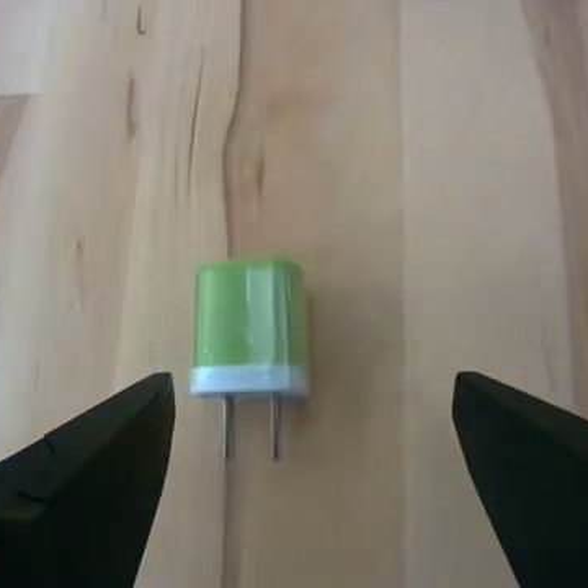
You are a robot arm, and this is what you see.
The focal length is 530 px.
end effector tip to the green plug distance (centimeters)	2.6
